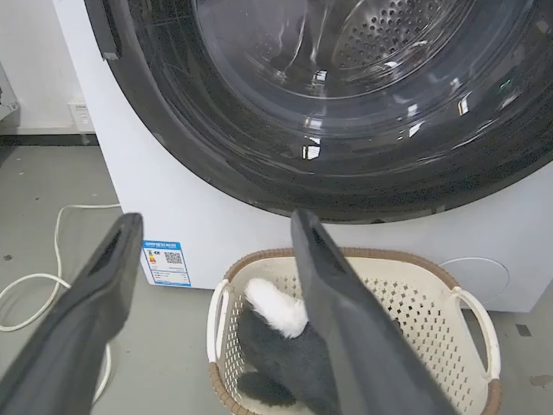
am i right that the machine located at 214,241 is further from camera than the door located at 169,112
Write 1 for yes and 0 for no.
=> 1
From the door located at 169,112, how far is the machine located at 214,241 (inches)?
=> 8.8
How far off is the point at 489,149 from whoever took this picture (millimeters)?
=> 377
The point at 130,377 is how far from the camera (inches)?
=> 21.3
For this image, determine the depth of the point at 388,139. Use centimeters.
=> 40.9
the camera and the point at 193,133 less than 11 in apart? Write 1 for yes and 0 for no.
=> 0
